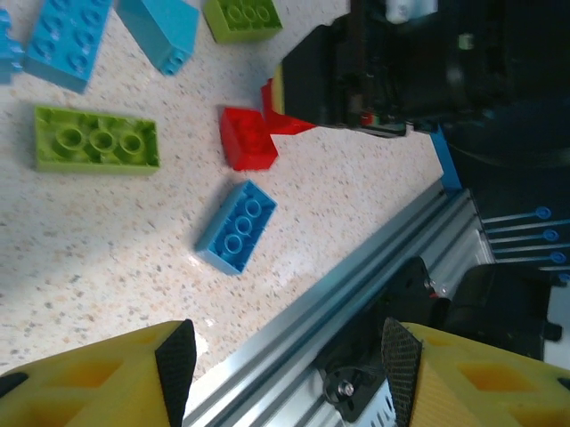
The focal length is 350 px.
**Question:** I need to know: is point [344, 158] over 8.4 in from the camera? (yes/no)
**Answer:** yes

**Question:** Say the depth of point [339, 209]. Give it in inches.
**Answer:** around 13.8 in

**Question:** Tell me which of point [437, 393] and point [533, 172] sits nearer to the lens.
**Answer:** point [437, 393]

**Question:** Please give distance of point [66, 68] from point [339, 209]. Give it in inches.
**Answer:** around 9.9 in

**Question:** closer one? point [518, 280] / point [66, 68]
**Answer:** point [66, 68]

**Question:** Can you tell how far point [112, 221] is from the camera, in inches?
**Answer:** around 8.4 in

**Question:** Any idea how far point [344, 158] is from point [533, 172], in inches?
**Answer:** around 12.4 in

